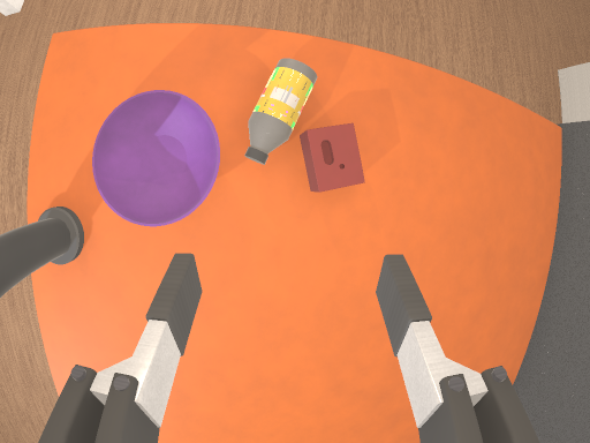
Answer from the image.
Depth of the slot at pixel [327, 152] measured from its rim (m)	0.010
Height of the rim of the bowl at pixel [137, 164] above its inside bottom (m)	0.053
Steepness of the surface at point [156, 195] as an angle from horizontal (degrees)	31
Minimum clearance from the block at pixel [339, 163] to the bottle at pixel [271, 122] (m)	0.015
